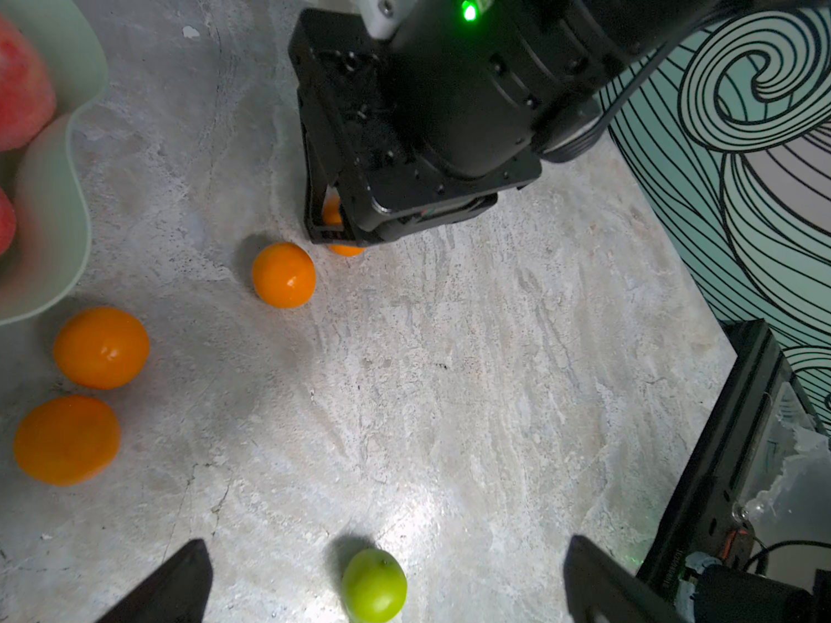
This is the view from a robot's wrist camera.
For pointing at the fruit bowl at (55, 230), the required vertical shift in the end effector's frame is up.
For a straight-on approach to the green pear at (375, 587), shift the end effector 0.2 in left and 3.6 in down.
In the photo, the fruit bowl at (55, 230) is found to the left of the gripper.
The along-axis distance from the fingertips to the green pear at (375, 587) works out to 1.9 in.
